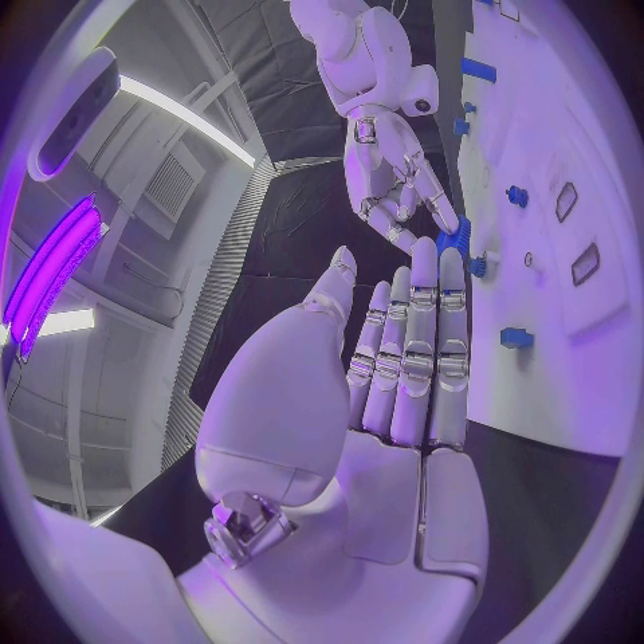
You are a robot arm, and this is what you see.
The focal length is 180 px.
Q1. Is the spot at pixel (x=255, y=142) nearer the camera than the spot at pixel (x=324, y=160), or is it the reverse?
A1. the spot at pixel (x=324, y=160)

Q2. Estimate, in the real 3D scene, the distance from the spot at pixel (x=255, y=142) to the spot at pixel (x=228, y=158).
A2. around 0.39 m

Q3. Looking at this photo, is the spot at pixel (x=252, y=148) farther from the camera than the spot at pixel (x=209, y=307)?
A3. yes

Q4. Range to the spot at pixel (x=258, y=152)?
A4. around 1.65 m

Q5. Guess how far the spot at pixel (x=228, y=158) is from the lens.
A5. around 1.76 m

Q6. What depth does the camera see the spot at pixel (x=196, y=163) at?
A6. around 1.58 m

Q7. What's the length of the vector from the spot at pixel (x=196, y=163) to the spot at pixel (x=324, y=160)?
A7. around 1.74 m

